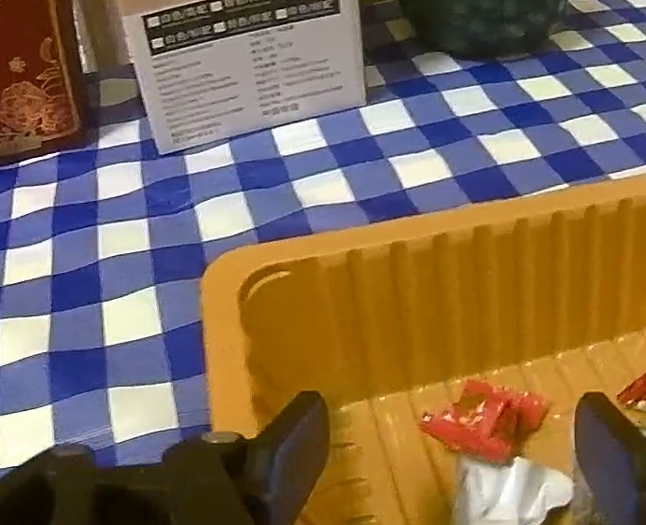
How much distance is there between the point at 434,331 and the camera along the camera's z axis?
0.857ft

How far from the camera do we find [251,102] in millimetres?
405

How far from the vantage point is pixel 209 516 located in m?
0.08

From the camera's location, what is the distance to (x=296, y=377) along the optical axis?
25.3 cm

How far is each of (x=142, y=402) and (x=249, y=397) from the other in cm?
9.9

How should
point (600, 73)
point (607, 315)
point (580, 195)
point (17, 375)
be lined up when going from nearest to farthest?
1. point (580, 195)
2. point (607, 315)
3. point (17, 375)
4. point (600, 73)

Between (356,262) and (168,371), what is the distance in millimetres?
103

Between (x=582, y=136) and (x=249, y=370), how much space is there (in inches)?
10.72

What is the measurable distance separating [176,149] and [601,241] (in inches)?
10.21

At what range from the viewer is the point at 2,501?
83 millimetres

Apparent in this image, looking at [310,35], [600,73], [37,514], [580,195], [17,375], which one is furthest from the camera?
[600,73]

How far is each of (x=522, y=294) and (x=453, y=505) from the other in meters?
0.09

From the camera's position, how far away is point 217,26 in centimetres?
36.8

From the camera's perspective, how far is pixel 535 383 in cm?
26.6

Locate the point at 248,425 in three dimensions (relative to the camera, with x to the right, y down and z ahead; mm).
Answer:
(-22, 46, 192)

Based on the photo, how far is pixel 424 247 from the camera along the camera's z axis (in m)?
0.24

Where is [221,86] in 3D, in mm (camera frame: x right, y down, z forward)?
(-61, -101, 393)

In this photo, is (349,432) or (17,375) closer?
(349,432)

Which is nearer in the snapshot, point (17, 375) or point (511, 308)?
point (511, 308)

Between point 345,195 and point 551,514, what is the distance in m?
0.20

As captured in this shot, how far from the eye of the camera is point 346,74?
1.339ft

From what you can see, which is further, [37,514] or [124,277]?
[124,277]

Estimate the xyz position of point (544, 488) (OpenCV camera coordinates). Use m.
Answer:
(0.071, 0.076, 0.215)
